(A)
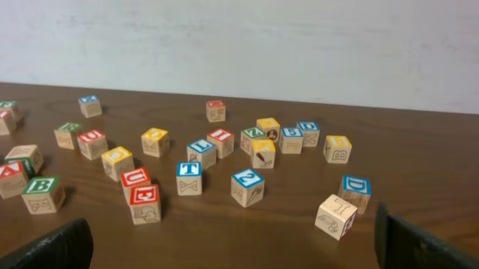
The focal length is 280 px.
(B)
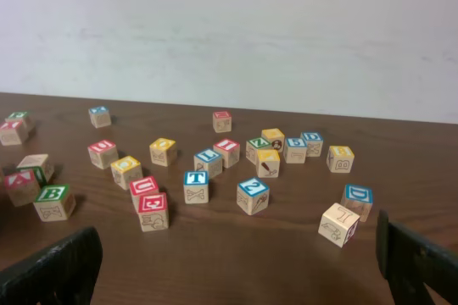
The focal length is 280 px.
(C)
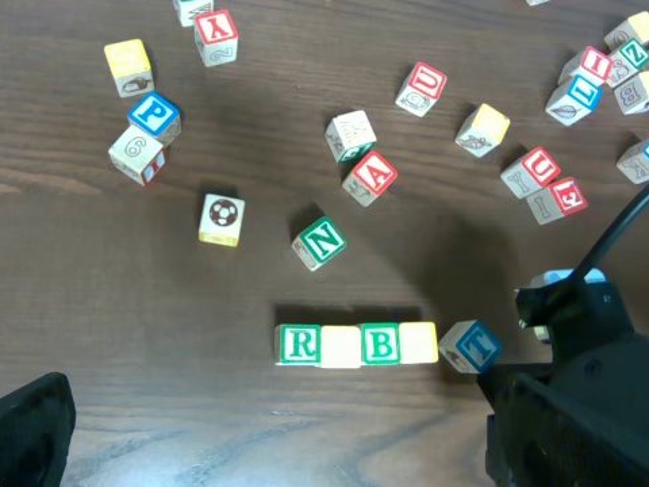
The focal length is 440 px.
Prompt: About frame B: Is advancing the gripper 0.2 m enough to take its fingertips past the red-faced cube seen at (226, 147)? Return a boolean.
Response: False

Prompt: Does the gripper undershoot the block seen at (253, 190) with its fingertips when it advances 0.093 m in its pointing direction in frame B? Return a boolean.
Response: True

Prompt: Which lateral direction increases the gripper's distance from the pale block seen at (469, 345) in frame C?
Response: Left.

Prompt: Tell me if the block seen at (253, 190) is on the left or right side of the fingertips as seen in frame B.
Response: Right.

